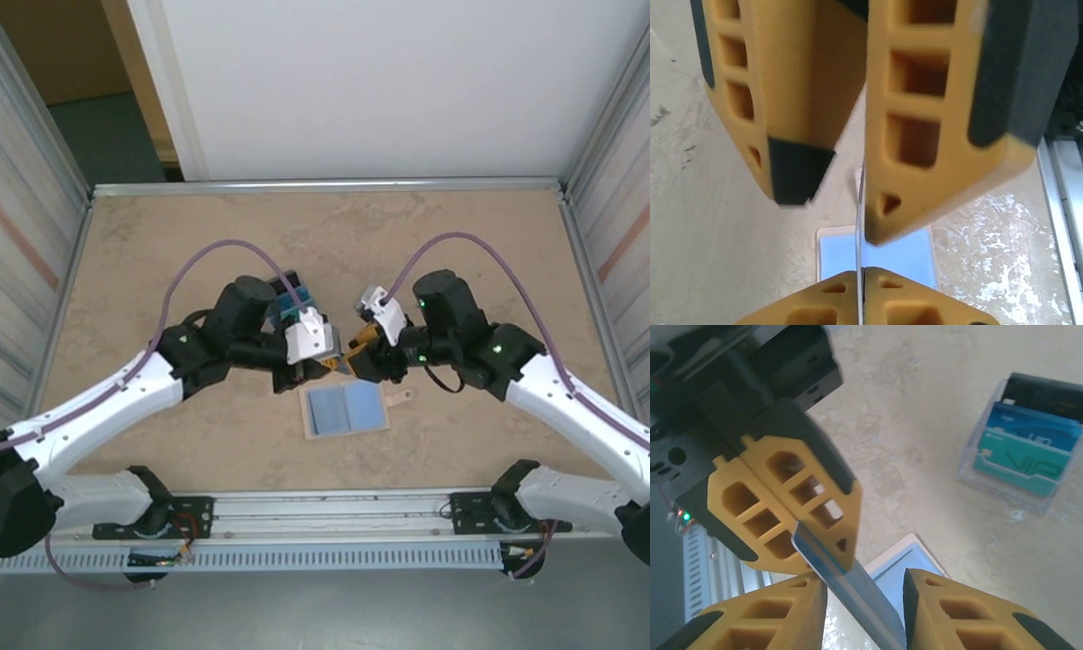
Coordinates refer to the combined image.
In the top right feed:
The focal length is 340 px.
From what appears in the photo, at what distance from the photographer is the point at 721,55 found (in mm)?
84

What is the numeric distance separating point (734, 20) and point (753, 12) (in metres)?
0.010

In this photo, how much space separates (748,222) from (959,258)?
0.201m

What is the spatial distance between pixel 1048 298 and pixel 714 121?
38.5cm

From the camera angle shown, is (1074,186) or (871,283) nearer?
(871,283)

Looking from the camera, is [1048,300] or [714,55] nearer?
[714,55]

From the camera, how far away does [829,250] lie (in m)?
0.304

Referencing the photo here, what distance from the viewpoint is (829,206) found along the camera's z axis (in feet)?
1.079

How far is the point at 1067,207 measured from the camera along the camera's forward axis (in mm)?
315

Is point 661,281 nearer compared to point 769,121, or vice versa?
point 769,121

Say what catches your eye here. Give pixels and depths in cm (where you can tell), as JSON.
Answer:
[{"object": "thin card", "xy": [859, 246]}, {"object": "holder", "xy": [905, 253], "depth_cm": 29.8}]

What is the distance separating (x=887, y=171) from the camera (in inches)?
2.54

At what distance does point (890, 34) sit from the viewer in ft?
0.182

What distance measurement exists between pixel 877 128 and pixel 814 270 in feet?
0.860

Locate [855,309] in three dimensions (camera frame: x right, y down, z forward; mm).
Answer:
(-2, 30, 69)

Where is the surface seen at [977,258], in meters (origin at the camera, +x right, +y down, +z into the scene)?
(0.096, 0.083, 0.295)

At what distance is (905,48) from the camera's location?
0.055 metres

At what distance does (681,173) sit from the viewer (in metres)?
0.362
